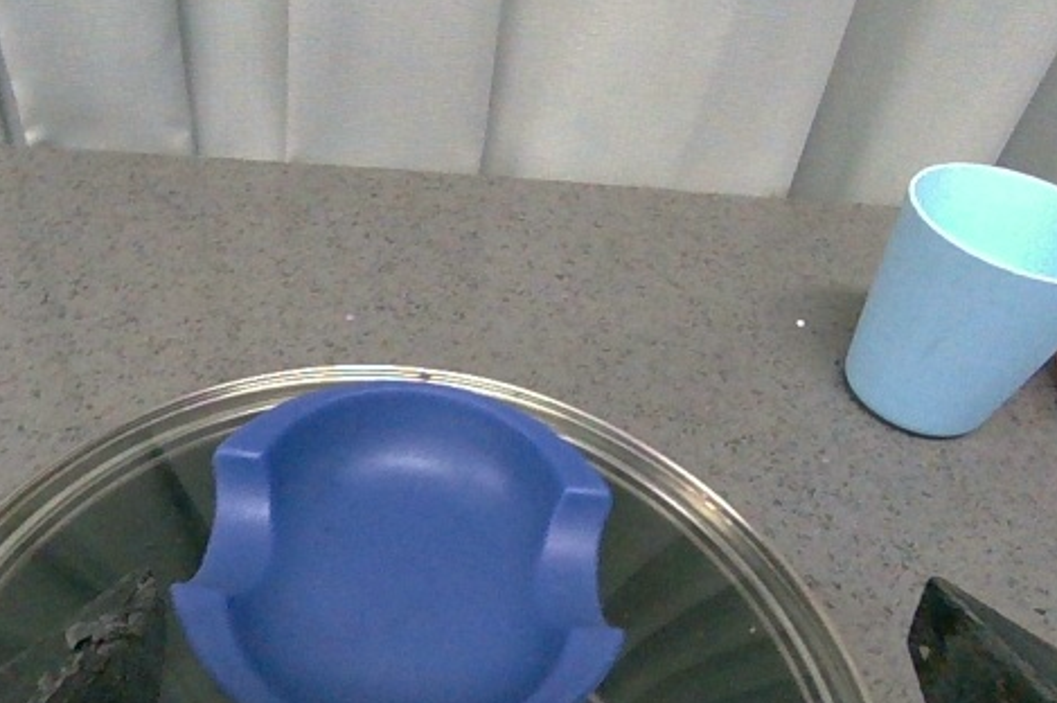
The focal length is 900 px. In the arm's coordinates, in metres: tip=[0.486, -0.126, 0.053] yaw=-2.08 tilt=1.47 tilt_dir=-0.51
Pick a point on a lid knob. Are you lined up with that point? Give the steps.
Lid knob: pixel (395, 577)
Going straight down, the gripper lands at: (524, 675)
Offset right in the image ≈ -0.017 m
Offset up in the image ≈ 0.017 m
Image right, in the arm's axes = (cos(yaw), sin(yaw)) = (cos(-2.08), sin(-2.08)) = (-0.487, -0.873)
Image up, in the arm's axes = (-sin(yaw), cos(yaw)) = (0.873, -0.487)
Move = offset right × image right + offset up × image up = -0.017 × (-0.487, -0.873) + 0.017 × (0.873, -0.487) = (0.023, 0.007) m
Goal = tip + move = (0.486, -0.126) + (0.023, 0.007) = (0.509, -0.119) m
Length of the move = √(0.023² + 0.007²) = 0.024 m
Lined up (within 0.02 m)? 0.024 ≥ 0.02, so no
